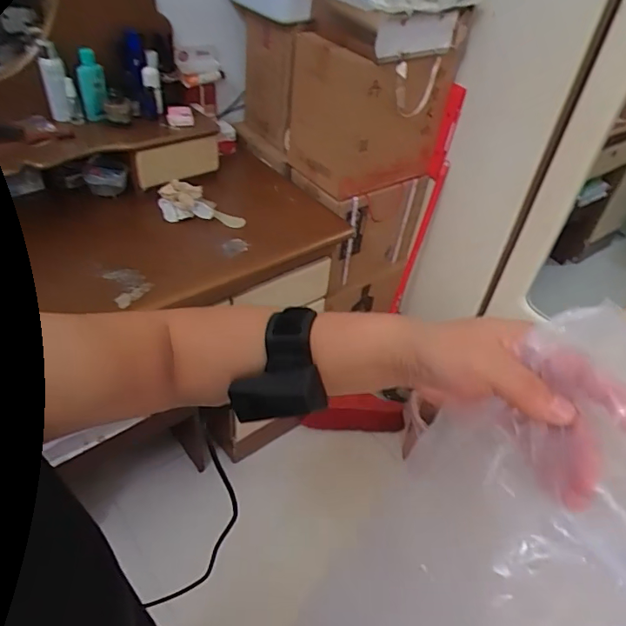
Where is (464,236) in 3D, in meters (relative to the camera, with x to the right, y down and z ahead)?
(0.495, -0.251, 1.621)

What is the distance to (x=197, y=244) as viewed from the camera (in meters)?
1.094

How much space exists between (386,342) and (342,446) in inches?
48.60

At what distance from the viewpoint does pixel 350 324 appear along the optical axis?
363 millimetres

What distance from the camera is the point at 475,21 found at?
108.5 centimetres

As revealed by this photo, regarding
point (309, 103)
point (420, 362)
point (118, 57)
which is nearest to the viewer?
point (420, 362)

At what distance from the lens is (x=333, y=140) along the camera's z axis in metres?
1.239

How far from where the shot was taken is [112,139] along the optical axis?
1.101 meters

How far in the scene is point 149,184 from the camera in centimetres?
116.7

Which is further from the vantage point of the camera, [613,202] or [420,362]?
[613,202]

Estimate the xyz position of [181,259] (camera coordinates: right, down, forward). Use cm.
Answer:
(-29.4, -11.9, 110.8)

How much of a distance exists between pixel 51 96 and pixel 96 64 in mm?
118

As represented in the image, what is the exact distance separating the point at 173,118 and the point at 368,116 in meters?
0.450

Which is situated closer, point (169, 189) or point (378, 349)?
point (378, 349)

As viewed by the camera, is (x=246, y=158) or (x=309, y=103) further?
(x=246, y=158)

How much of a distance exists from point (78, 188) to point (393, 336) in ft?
3.434

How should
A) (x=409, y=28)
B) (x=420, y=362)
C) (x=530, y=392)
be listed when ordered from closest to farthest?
(x=530, y=392)
(x=420, y=362)
(x=409, y=28)

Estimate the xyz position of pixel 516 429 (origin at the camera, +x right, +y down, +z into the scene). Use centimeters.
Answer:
(12.1, 6.9, 29.5)

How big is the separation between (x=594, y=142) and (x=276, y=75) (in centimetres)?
75.5

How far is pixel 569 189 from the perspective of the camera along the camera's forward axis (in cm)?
111.0

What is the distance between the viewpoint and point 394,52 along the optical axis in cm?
101.1

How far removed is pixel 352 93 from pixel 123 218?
1.926 ft

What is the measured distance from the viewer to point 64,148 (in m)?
1.068
